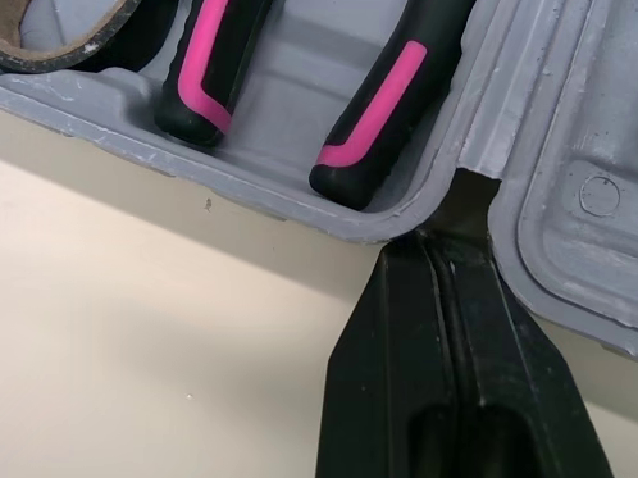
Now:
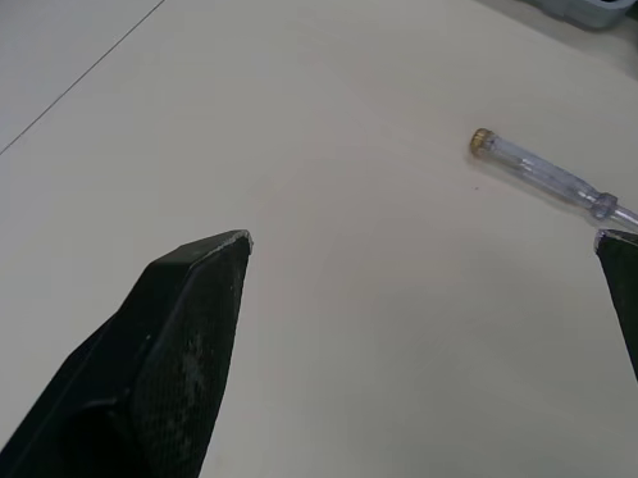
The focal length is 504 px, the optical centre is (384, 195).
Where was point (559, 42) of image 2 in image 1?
[299, 277]
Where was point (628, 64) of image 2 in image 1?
hidden
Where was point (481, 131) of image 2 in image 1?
out of view
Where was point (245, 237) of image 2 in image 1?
on the gripper
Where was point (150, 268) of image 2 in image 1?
on the gripper
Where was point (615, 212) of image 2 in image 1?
out of view
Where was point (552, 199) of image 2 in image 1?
out of view
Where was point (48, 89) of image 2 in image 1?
out of view
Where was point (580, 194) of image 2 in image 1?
out of view
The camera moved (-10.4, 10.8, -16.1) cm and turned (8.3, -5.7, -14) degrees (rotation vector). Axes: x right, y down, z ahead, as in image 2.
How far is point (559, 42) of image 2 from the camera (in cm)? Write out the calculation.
In image 1: (299, 277)
Lens distortion: small
Without the rotation = (299, 277) rotated by (-8.3, 5.7, 14) degrees = (321, 334)
Shift in y = 334 - 42 = 292 px
Pixels from centre = 334 - 195 = 139 px
Depth = (focal length * move down - pixels from centre * move ahead) / shift = (504 * 10.8 - 139 * (-16.1)) / 292 = (5443.2 - (-2237.9)) / 292 = 7681.1 / 292 = 26.3 cm
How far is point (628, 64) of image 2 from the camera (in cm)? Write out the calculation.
In image 1: hidden, so can't triangulate
Depth by eye ≈ 25.3 cm
